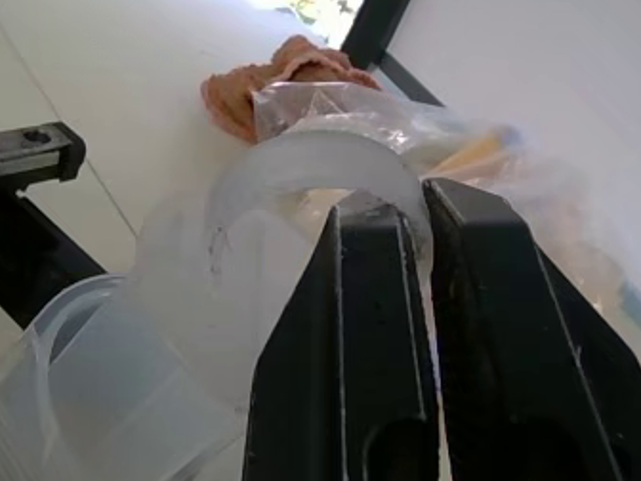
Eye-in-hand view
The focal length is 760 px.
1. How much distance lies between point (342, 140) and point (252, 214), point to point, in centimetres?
2.0 cm
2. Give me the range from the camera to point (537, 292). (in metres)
0.071 m
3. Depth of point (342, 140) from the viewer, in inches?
3.8 in
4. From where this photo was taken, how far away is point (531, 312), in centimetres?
6.9 cm
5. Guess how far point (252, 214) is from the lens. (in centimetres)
10.9 cm
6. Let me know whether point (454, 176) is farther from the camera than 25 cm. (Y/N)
Y
